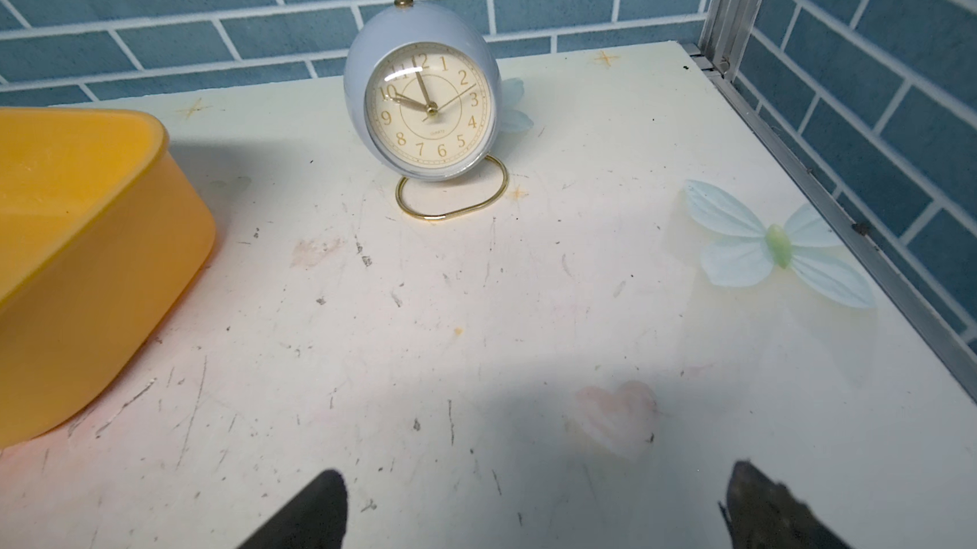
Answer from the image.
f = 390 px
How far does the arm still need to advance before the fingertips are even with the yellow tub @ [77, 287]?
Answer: about 3.0 inches
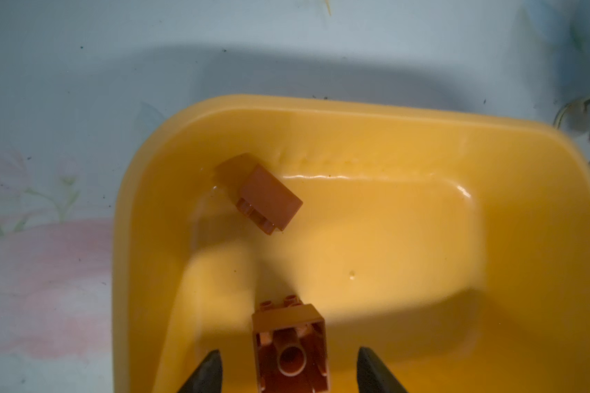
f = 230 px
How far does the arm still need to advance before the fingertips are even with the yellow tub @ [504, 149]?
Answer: about 2.8 inches
